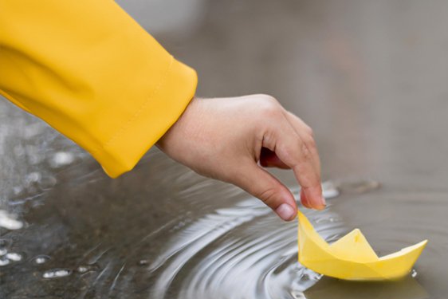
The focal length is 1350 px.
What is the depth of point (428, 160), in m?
1.327
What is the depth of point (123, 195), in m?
1.301
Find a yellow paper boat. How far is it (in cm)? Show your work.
Pixel: (351, 256)
Edges: (299, 246), (412, 267)
Size in pixels = sqrt((412 - 299)^2 + (267 - 246)^2) = 115 px
Physical size: about 9.0 cm
Depth = focal length * physical size / size in pixels = 1350 * 9.0 / 115 = 105.7 cm
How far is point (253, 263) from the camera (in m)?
1.112
